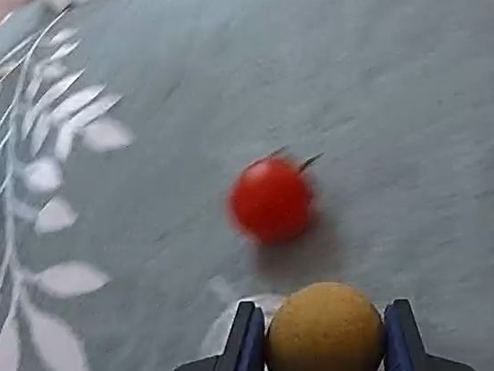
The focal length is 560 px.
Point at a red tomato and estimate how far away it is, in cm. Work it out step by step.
Position in the image: (271, 197)
Opposite edges: (254, 238), (292, 162)
Apparent span = sqrt((292 - 254)**2 + (238 - 162)**2) = 85 px
Actual span ~ 2.7 cm
Distance from the camera = focal length * actual span / apparent span = 560 * 2.7 / 85 = 17.8 cm
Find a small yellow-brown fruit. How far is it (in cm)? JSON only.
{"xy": [326, 336], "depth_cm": 11.2}
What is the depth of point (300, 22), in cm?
26.9
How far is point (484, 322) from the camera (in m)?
0.141
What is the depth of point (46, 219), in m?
0.238
